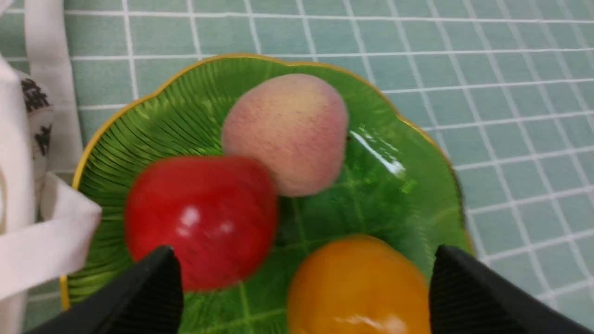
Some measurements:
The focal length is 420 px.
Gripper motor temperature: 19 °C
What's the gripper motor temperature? The gripper motor is at 19 °C.
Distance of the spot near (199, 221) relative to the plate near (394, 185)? Just about 17 centimetres.
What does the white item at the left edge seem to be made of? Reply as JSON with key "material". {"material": "fabric"}
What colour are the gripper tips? Black
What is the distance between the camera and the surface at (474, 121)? Depth: 38 centimetres.
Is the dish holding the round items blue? No, it's green.
